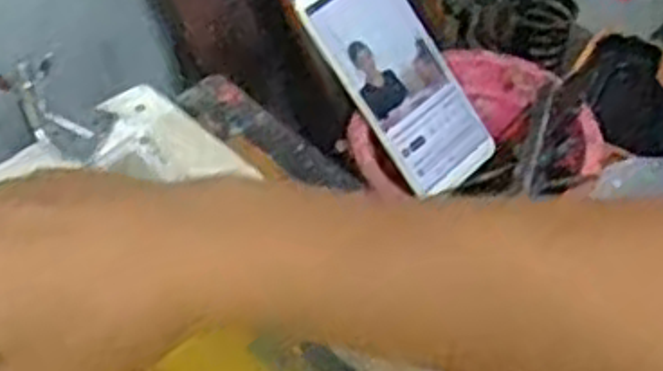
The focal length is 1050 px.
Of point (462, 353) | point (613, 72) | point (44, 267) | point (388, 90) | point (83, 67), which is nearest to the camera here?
point (462, 353)

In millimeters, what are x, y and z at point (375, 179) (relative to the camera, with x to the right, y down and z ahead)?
(27, -4, 646)

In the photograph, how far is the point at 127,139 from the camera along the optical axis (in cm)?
55.1

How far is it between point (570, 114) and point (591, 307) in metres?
0.403

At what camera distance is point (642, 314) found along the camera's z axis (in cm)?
27.2

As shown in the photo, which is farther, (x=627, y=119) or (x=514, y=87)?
(x=627, y=119)

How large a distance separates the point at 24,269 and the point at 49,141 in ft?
0.719

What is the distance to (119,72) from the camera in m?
0.745

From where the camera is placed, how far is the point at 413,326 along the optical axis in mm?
300

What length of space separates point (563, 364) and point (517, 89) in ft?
1.441

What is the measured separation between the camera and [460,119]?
688 mm

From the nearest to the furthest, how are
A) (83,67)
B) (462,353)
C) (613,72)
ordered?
(462,353)
(83,67)
(613,72)

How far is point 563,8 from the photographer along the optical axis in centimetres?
83.5

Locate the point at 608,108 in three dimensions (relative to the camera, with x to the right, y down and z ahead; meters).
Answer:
(0.214, -0.059, 0.809)

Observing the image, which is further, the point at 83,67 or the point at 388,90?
the point at 83,67

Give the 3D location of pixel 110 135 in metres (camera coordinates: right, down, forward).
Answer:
(-0.115, -0.026, 0.552)

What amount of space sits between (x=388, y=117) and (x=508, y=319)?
1.234 ft

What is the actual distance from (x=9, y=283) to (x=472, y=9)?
0.476 metres

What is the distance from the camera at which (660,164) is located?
0.721 m

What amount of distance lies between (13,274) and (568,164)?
0.409 metres

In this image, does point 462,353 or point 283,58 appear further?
point 283,58

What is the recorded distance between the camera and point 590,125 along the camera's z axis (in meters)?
0.659

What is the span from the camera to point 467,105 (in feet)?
2.259
